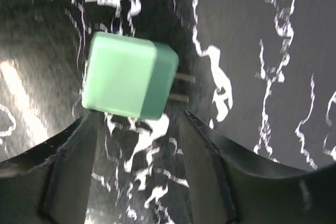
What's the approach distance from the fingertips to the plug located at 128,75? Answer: Roughly 0.7 cm
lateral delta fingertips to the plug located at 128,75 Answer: Left by 0.4 cm
